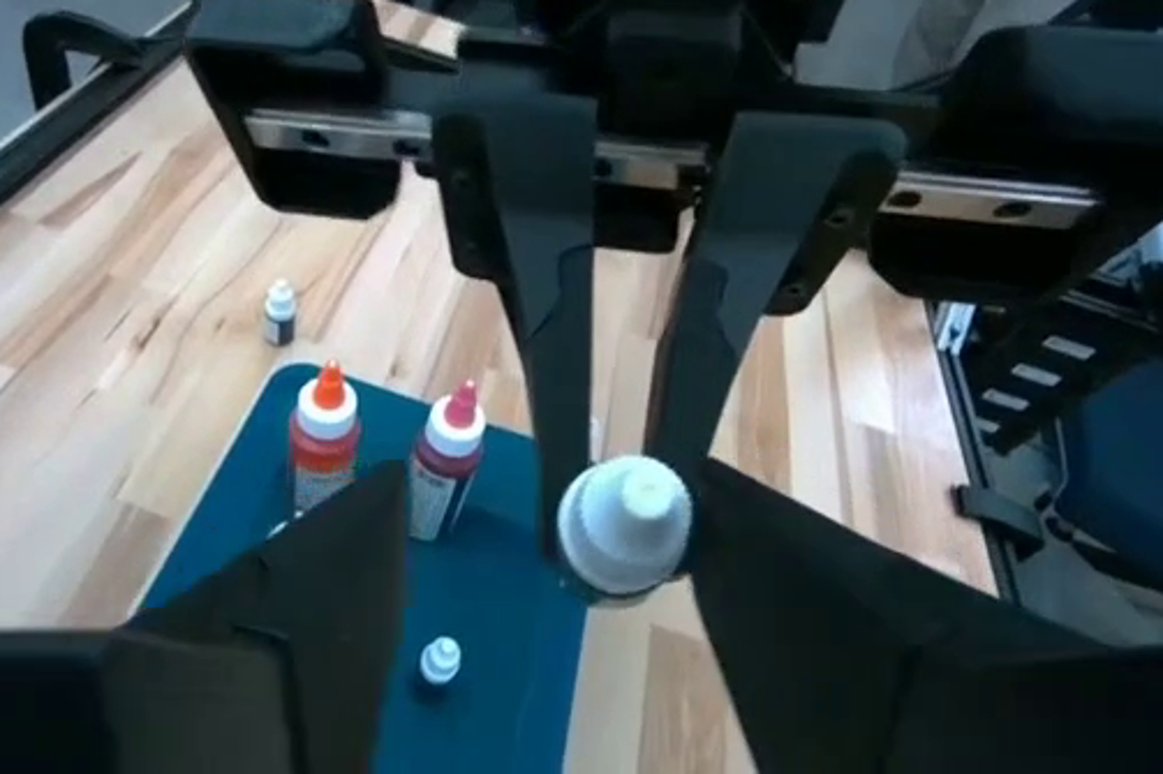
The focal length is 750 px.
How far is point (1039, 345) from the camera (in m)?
0.752
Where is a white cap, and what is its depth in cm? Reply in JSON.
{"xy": [625, 511], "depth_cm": 9.6}
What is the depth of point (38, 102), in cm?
64.4
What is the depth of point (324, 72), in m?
0.154
